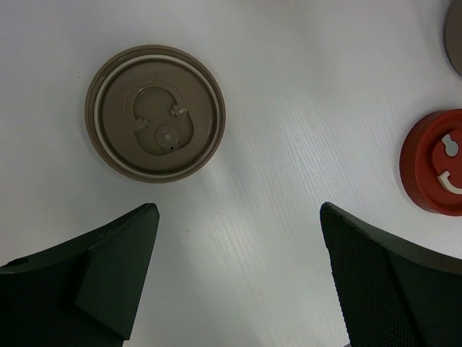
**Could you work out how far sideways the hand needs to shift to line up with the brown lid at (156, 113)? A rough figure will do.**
Looks like 7 cm left.

